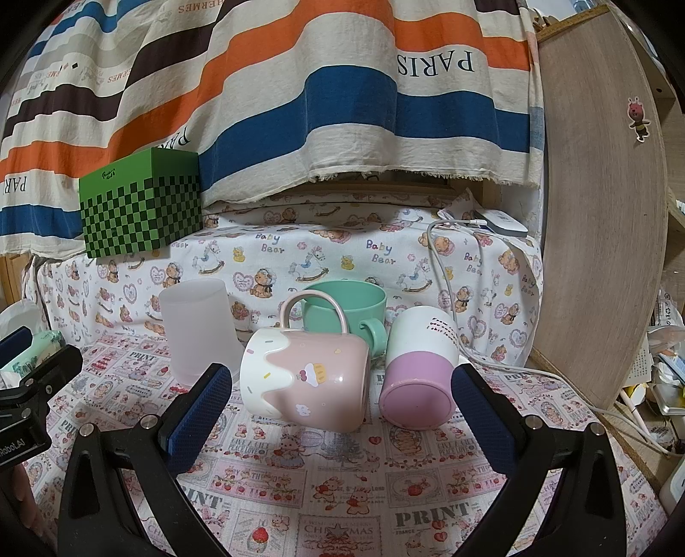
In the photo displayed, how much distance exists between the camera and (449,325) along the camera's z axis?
0.794 ft

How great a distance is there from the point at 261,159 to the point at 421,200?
0.872 ft

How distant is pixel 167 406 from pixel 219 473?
108mm

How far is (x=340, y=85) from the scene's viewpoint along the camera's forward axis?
0.604 feet

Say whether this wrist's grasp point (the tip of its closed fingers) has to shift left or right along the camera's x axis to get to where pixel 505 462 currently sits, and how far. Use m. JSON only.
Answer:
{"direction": "right", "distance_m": 0.047}

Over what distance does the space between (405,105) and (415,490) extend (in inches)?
16.28

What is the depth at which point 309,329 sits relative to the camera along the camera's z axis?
26.0cm

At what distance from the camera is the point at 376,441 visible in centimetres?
19.2

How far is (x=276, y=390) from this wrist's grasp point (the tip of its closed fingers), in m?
0.075

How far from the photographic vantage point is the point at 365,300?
30.8cm

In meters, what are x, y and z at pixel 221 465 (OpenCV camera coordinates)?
(-0.096, 0.140, 0.159)

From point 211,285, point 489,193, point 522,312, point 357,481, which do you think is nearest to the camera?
point 357,481

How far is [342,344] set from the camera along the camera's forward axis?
0.191 metres

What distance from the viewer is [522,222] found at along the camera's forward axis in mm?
342

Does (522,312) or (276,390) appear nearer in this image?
(276,390)

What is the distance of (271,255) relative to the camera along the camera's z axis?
301 millimetres

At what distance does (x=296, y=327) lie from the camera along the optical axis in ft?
1.100

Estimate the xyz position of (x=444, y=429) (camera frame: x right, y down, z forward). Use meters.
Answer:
(0.091, 0.125, 0.198)

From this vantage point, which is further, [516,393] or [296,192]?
[296,192]

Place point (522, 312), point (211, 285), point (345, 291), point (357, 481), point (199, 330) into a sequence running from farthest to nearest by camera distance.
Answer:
point (522, 312), point (345, 291), point (211, 285), point (199, 330), point (357, 481)

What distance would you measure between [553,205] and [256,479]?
1.496 ft

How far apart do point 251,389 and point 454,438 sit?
0.173 metres

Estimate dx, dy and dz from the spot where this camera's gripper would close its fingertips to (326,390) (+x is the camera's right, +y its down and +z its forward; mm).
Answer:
(-12, 33, 40)

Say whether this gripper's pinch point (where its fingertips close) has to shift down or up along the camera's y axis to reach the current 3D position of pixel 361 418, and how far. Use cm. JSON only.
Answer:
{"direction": "down", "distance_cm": 6.0}

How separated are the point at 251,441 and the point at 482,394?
19.2 cm

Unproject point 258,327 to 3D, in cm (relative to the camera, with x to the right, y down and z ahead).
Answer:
(-11.1, 5.0, 33.2)
